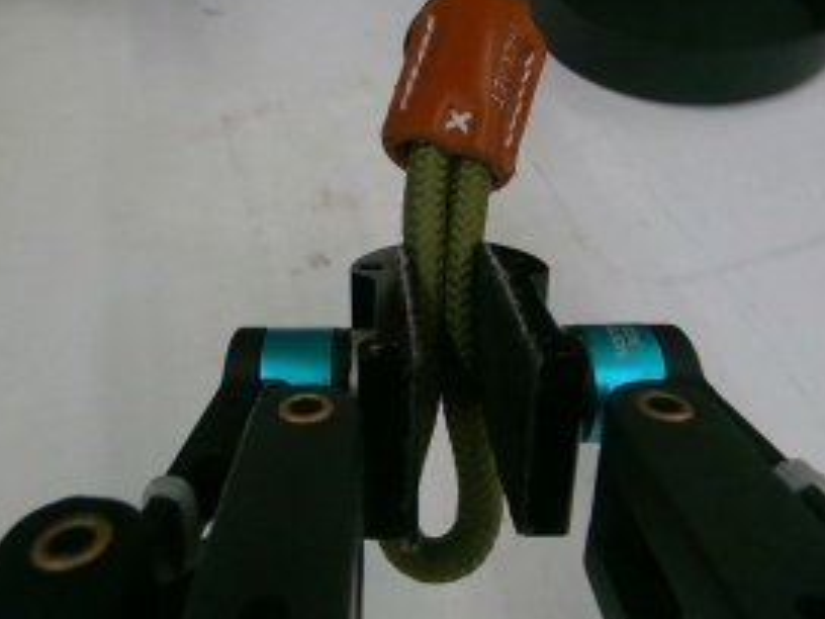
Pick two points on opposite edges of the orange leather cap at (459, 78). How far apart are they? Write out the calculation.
True size ≈ 2.0 cm
Endpoints: (405, 65), (531, 97)
Size in pixels = √((531 - 405)² + (97 - 65)²) = 130 px
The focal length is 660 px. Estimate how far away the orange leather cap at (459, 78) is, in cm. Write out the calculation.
Distance from the camera = focal length · true size / size in pixels = 660 · 2.0 / 130 = 10.2 cm
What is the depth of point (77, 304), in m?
0.261
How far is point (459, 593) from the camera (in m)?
0.189
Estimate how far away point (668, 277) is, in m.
0.241
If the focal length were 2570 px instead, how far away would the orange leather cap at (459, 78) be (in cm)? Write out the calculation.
Distance from the camera = focal length · true size / size in pixels = 2570 · 2.0 / 130 = 39.5 cm
